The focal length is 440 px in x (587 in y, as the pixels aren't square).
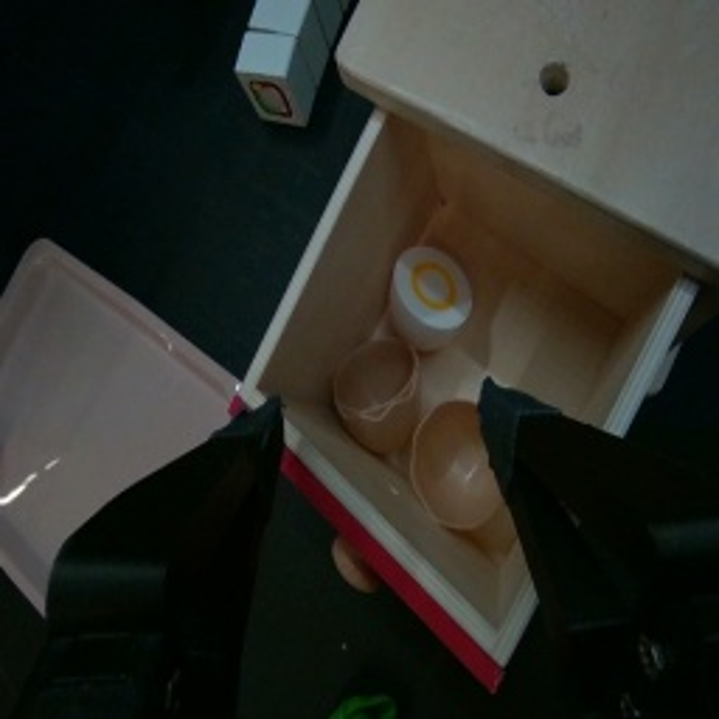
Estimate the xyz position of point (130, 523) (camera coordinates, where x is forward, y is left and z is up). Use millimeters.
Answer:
(78, 41, -22)

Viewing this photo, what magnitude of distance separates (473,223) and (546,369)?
68 millimetres

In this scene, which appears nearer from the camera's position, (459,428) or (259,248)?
(459,428)

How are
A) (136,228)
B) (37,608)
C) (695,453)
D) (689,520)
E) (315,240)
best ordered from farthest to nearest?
(136,228), (37,608), (695,453), (315,240), (689,520)

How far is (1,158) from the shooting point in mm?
360

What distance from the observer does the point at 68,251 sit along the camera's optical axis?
1.036ft

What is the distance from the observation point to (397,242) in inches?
8.41

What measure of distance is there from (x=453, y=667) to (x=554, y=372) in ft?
0.367

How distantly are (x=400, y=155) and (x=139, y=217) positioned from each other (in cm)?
21.1

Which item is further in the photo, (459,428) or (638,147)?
(459,428)

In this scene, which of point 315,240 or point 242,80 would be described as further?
point 242,80

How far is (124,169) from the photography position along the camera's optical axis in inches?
12.46

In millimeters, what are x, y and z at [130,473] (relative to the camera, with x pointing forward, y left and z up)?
(263, 139, -52)

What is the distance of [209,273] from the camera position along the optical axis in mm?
277

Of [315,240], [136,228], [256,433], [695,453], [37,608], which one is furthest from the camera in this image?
[136,228]

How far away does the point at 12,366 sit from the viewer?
308 mm

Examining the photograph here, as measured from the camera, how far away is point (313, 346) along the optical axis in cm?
18.2

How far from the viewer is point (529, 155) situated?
13.2cm

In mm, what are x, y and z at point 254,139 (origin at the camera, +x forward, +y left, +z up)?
(289, 71, 108)

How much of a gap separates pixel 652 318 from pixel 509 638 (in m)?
0.086

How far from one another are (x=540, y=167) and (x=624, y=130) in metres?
0.024

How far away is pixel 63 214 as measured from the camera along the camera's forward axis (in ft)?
1.067

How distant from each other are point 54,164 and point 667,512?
41.6 cm
